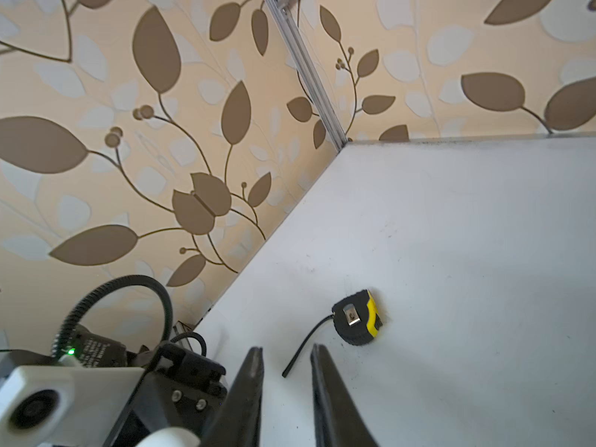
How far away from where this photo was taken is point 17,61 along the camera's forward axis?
40.5 cm

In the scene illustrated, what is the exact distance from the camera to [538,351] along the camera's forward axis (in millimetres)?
300

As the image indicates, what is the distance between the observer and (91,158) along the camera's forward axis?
1.610ft

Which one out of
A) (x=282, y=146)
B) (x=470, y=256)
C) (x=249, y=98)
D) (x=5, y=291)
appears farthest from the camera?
(x=282, y=146)

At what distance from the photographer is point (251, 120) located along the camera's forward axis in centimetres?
68.5

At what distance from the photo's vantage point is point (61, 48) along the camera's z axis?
0.43 meters

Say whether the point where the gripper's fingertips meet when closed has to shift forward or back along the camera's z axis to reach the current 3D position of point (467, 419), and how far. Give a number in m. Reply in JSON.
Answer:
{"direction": "forward", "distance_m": 0.198}

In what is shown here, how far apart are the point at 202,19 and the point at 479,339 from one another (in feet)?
2.53

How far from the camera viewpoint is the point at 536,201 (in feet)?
1.34

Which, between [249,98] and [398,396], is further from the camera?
[249,98]

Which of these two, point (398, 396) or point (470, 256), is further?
point (470, 256)

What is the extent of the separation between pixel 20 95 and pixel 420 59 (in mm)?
767

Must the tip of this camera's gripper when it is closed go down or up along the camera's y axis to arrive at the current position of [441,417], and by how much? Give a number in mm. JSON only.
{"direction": "down", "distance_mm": 162}

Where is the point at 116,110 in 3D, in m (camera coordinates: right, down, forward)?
(-0.378, -0.222, 0.500)

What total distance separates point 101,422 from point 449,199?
560 mm

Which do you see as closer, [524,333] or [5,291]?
[524,333]

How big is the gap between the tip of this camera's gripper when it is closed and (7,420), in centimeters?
16.4

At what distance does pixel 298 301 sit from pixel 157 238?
372 mm

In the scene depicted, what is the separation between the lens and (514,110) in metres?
0.50

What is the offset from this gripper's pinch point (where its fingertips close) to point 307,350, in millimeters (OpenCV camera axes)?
(22, 156, 343)

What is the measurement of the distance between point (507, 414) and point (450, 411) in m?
0.05

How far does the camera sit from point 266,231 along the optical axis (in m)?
0.79

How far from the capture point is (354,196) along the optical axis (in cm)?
63.8

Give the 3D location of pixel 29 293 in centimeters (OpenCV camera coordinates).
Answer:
(-53.3, 13.0, 47.7)

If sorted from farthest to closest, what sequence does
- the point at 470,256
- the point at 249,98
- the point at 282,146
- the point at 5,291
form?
the point at 282,146
the point at 249,98
the point at 5,291
the point at 470,256

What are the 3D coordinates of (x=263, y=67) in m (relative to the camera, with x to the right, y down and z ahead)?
(-0.096, -0.401, 0.674)

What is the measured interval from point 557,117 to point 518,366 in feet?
1.40
